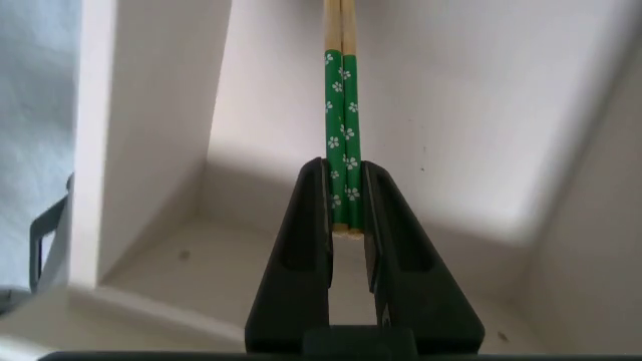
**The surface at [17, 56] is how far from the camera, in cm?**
It's 70.9 centimeters away.

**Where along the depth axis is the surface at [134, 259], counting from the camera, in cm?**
Somewhere near 24.1 centimeters.

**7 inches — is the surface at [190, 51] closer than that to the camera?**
Nope.

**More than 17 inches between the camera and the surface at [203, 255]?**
Nope.

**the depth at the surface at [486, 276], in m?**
It's roughly 0.317 meters from the lens.

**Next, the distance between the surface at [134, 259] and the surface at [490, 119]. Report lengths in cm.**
They're about 30.7 centimeters apart.

